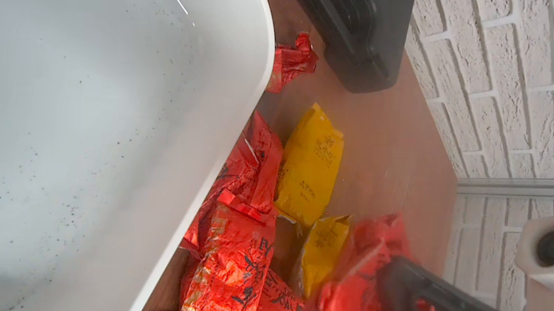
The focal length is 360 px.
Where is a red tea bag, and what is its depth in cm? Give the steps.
Location: (221, 290)
Endpoints: (200, 261), (264, 278)
Size in the image = sqrt((264 - 200)^2 + (278 - 261)^2) = 66 px
Physical size: about 5.0 cm
Distance = focal length * physical size / size in the image = 360 * 5.0 / 66 = 27.3 cm
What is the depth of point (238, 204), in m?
0.276
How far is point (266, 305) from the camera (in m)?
0.281
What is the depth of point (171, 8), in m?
0.249
